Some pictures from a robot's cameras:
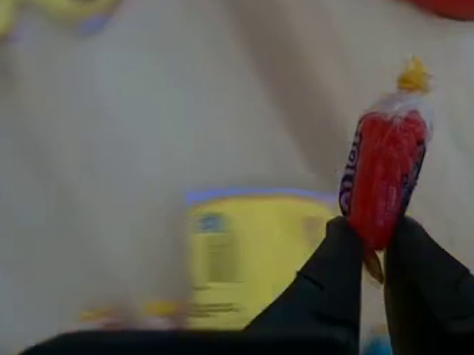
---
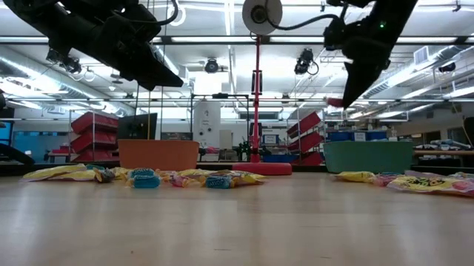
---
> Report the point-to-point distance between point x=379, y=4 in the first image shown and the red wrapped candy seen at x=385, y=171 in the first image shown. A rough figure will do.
20cm
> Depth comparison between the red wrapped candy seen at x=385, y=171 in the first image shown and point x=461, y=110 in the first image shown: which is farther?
Point x=461, y=110 in the first image shown
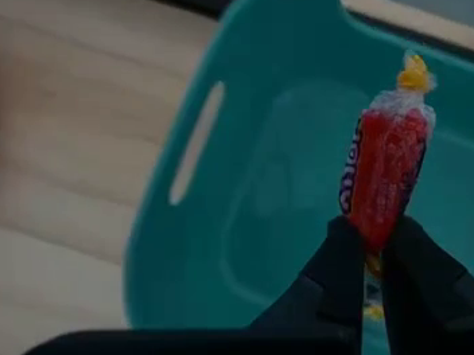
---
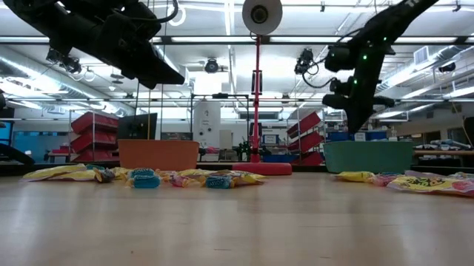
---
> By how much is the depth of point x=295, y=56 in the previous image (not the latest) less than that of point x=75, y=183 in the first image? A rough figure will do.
4cm
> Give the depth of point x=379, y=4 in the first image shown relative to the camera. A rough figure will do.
25cm
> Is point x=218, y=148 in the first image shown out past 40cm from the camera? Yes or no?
No
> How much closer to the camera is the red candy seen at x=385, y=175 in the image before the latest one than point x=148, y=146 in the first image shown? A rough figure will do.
15cm
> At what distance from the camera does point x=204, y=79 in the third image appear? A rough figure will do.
15cm
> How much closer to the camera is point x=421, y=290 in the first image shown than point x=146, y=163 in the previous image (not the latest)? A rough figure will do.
16cm
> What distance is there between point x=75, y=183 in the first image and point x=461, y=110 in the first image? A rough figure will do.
22cm
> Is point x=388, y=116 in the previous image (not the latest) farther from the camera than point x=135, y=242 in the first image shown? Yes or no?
No
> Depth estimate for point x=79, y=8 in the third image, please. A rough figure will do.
24cm
